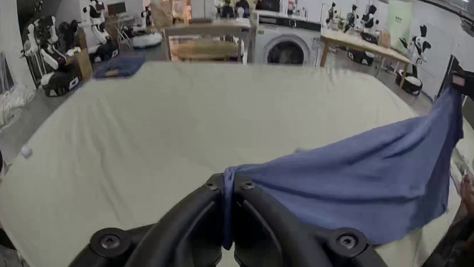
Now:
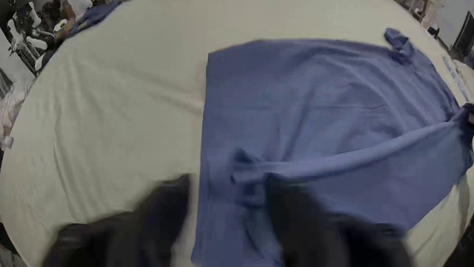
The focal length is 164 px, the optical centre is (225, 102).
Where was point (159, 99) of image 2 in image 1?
[195, 162]
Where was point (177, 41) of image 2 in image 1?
[203, 121]
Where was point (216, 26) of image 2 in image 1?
[230, 113]
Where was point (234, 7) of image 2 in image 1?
[242, 97]
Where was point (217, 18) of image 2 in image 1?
[230, 107]
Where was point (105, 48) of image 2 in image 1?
[140, 109]
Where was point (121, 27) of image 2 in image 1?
[151, 92]
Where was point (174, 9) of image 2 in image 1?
[195, 88]
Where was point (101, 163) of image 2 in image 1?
[152, 199]
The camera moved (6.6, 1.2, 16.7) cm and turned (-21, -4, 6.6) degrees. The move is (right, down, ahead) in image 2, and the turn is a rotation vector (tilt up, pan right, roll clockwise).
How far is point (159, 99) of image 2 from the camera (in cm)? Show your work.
In image 1: (195, 162)
Lens distortion: small
Without the rotation = (195, 162) rotated by (21, 4, -6.6) degrees = (212, 101)
Disparity in x = 212 - 159 = 53 px
Pixels from centre = 212 - 225 = -13 px
Depth = (focal length * move right - pixels from centre * move ahead) / disparity = (164 * 6.6 - (-13) * 16.7) / 53 = (1082.4 - (-217.1)) / 53 = 1299.5 / 53 = 24.5 cm
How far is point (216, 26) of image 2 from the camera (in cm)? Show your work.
In image 1: (230, 113)
Lens distortion: too large to triangulate
Depth by eye ~ 34.9 cm
